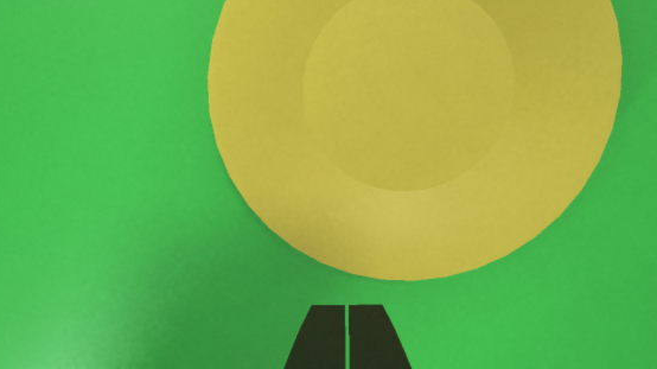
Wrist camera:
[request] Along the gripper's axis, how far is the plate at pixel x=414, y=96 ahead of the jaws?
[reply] About 11.8 cm along the axis.
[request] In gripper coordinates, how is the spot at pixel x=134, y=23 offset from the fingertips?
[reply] Shift 8.0 cm to the left, 4.0 cm up and 12.3 cm forward.
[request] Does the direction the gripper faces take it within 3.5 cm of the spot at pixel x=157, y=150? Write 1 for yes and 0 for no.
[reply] 0
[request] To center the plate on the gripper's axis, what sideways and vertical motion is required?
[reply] I'd say 2.7 cm to the right and 1.2 cm up.
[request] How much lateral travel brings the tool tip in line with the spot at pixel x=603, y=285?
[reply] 11.9 cm to the right.
